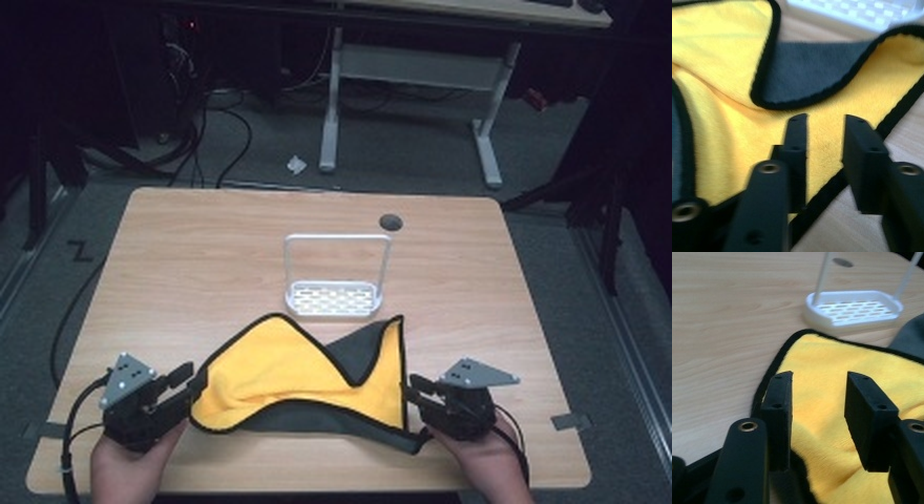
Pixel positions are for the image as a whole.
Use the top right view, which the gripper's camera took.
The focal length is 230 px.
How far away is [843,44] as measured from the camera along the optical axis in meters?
0.209

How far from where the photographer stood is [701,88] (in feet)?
0.660

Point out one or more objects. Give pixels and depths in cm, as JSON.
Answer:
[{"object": "black hem", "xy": [911, 100], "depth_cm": 17.6}]

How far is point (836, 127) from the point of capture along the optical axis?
6.79 inches

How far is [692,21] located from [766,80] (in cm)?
14.9

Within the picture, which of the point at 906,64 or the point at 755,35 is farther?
the point at 755,35

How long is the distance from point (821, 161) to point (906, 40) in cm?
12.7

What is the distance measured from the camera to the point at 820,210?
141mm

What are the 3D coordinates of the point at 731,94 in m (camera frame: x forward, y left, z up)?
(0.194, 0.056, 0.027)

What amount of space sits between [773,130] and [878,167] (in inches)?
4.48

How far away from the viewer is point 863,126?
9.3 cm

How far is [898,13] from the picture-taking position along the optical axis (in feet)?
0.746

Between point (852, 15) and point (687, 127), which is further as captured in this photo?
point (852, 15)

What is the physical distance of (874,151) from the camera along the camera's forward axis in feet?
0.242

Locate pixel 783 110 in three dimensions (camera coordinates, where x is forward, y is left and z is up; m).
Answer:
(0.185, 0.011, 0.012)

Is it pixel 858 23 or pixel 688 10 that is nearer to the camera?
pixel 858 23

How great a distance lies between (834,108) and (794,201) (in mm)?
115

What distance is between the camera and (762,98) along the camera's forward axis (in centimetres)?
18.8
